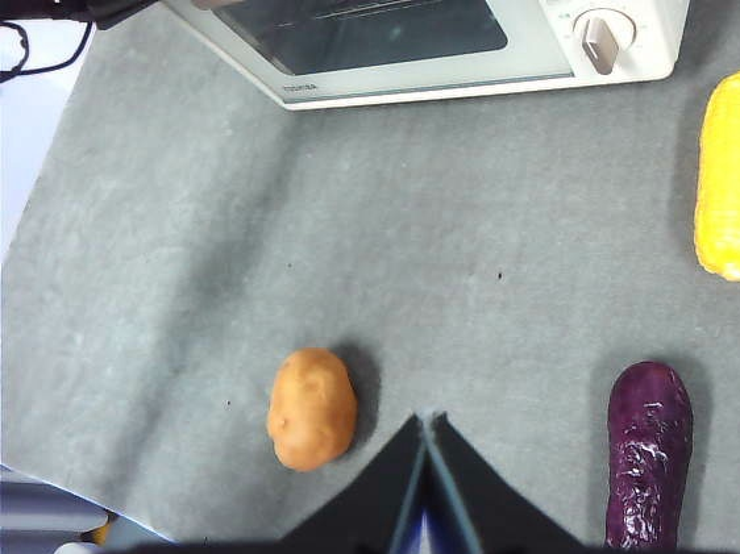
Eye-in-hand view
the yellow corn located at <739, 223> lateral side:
right
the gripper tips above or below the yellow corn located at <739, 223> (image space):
below
